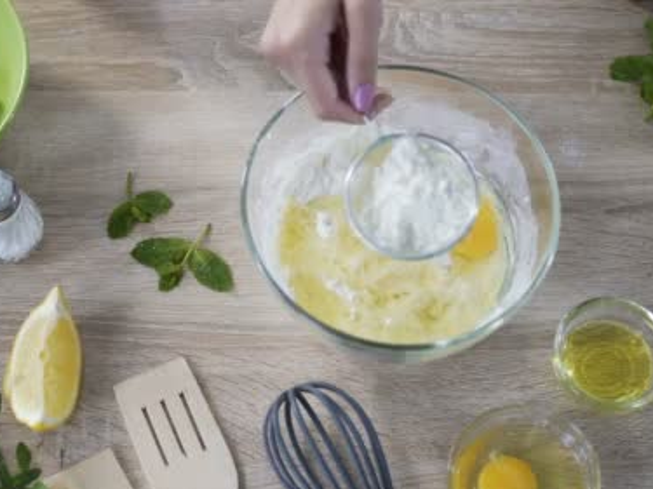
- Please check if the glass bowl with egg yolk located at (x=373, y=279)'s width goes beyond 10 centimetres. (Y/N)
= Y.
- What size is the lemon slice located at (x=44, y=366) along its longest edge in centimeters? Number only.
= 9.1
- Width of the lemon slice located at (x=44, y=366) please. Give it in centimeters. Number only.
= 4.5
